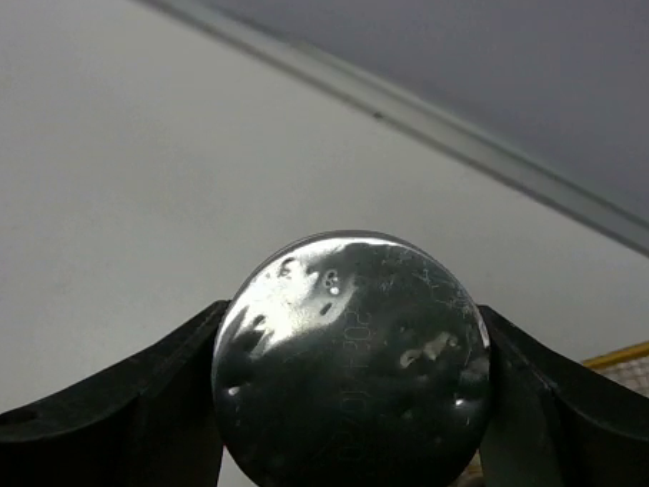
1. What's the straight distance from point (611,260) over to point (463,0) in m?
0.276 meters
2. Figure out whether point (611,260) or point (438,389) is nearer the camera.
point (438,389)
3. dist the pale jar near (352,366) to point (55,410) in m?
0.052 meters
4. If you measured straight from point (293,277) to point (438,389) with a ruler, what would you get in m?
0.036 meters
